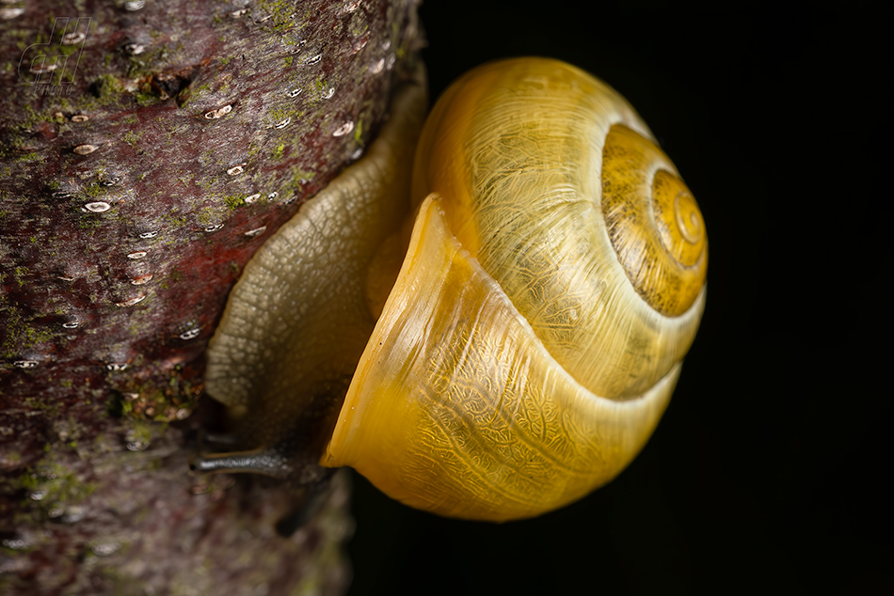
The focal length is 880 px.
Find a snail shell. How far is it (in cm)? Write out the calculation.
Location: (525, 299)
Opposite edges: (454, 513), (597, 81)
Span in the image = sqrt((597 - 454)^2 + (513 - 81)^2) = 455 px
True span: about 2.0 cm
Depth = focal length * true span / span in the image = 880 * 2.0 / 455 = 3.9 cm
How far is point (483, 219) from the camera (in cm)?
3.8
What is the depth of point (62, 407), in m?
0.037
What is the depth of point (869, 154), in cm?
5.2
